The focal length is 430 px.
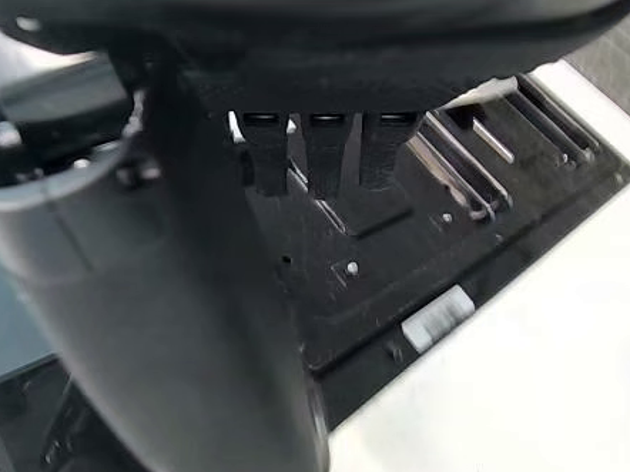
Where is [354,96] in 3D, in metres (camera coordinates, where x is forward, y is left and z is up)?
(0.072, -0.006, 0.023)

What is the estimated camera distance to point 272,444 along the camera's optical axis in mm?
74

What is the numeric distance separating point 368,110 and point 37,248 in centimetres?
5.8

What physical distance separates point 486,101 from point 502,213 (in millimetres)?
152

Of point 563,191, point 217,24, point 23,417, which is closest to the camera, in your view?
point 217,24

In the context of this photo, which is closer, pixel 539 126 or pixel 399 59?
pixel 399 59

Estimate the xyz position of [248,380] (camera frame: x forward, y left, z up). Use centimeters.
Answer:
(6.6, 1.0, -2.2)

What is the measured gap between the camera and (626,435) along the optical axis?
0.246 meters

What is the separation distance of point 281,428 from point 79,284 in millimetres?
42

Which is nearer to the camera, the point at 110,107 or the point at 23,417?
the point at 110,107

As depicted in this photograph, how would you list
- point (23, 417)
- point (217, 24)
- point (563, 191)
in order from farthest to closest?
point (563, 191) > point (23, 417) > point (217, 24)

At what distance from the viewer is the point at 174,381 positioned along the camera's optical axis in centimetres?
6.3

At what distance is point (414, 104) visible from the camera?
0.078 metres

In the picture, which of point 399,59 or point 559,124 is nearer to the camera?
point 399,59

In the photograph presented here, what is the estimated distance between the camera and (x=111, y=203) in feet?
0.157

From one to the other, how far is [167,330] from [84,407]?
10.2 cm

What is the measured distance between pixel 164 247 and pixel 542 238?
33.0 centimetres

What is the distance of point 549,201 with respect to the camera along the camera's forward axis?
358 millimetres

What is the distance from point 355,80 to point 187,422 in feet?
0.189

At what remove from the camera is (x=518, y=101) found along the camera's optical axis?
16.88 inches

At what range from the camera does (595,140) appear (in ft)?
1.453

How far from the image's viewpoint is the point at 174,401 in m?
0.065

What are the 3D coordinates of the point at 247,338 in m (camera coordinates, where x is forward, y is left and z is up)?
(0.063, 0.010, -0.015)
